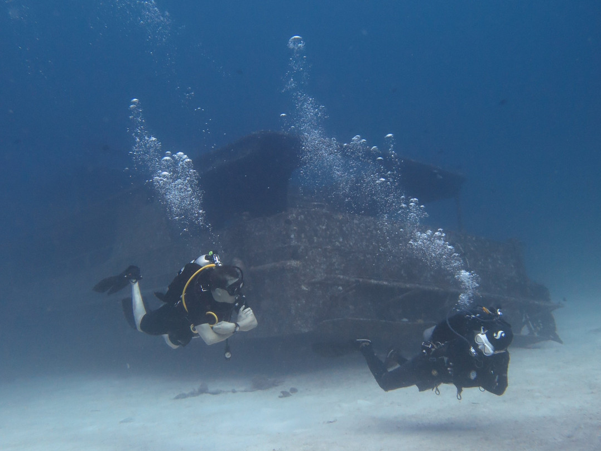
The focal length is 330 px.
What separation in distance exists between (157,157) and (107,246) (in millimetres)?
8077

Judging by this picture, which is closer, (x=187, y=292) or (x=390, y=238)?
(x=187, y=292)

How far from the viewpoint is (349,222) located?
24.1 ft

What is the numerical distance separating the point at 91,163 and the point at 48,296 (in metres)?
6.73

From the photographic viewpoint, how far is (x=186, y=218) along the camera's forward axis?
881cm

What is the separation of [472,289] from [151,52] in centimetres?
1483

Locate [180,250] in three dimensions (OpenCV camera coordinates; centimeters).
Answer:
(-299, 63, 822)

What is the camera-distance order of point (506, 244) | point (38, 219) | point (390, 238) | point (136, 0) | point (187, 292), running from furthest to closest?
point (38, 219) → point (136, 0) → point (506, 244) → point (390, 238) → point (187, 292)

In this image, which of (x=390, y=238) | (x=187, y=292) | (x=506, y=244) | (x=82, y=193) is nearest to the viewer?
(x=187, y=292)

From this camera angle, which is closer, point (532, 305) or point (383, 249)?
point (383, 249)

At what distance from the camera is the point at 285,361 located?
25.4 feet

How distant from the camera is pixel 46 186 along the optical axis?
55.9 feet

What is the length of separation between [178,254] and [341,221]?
13.7 feet

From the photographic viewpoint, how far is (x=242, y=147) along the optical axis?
7763mm

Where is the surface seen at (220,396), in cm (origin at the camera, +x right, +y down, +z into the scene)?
(-160, 339, 655)

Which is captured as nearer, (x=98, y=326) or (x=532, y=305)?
(x=532, y=305)

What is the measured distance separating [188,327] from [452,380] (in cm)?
308

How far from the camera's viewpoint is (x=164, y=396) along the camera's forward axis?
23.4 feet

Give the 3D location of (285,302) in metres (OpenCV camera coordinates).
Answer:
(-0.29, 1.49, 6.36)

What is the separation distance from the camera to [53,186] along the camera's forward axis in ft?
54.4

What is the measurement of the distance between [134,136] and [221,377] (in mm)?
13845

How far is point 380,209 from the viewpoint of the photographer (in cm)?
1037

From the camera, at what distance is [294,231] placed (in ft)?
22.2
